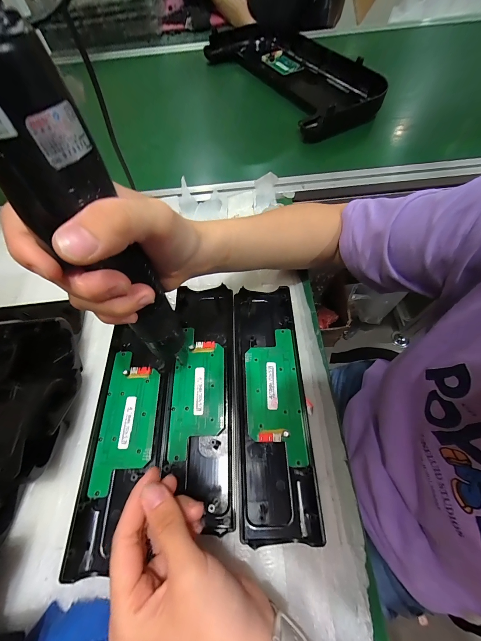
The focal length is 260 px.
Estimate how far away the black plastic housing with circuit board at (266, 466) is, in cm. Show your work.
Edges: (276, 290), (285, 542)
True size ≈ 26.3 cm
Size in pixels = √((285 - 276)² + (542 - 290)²) = 252 px
Distance = focal length × true size / size in pixels = 260 × 26.3 / 252 = 27.1 cm
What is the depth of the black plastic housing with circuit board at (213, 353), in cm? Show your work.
Edges: (207, 290), (208, 532)
True size ≈ 25.9 cm
Size in pixels = √((208 - 207)² + (532 - 290)²) = 242 px
Distance = focal length × true size / size in pixels = 260 × 25.9 / 242 = 27.8 cm
